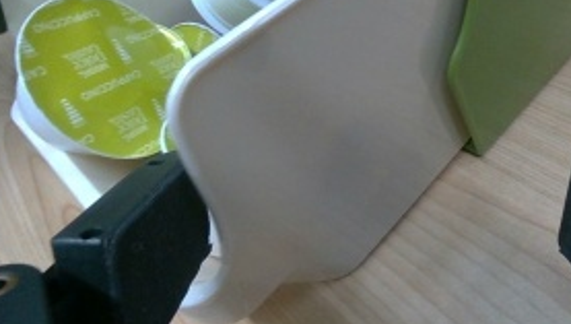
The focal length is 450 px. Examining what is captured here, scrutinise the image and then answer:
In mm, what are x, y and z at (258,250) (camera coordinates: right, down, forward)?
(-6, 20, 101)

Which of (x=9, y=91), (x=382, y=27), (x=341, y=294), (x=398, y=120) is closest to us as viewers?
(x=382, y=27)

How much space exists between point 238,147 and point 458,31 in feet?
0.27

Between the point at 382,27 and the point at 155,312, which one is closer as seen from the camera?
the point at 155,312

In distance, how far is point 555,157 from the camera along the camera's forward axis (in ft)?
0.57

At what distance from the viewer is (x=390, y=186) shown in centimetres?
15.1

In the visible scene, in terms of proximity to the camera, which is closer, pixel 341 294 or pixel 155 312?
pixel 155 312

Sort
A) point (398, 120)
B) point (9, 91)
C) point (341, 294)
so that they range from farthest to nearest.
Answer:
point (9, 91) → point (341, 294) → point (398, 120)

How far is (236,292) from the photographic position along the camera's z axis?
104mm

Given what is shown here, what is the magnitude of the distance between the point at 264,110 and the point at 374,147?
0.163 feet

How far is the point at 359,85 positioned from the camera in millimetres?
96

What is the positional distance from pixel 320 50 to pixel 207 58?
0.077 feet

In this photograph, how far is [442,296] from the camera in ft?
0.50

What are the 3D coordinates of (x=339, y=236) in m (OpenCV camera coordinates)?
(0.017, 0.024, 0.143)

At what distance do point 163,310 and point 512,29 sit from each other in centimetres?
13.5

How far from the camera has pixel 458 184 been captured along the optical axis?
0.585 ft

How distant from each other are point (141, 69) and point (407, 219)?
0.370 feet

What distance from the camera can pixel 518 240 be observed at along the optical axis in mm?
157

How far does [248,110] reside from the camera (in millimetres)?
78

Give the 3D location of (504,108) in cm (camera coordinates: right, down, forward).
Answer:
(8.9, -2.2, 17.3)

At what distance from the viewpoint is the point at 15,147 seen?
10.15 inches

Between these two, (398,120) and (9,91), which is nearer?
(398,120)

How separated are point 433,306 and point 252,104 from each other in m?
0.11
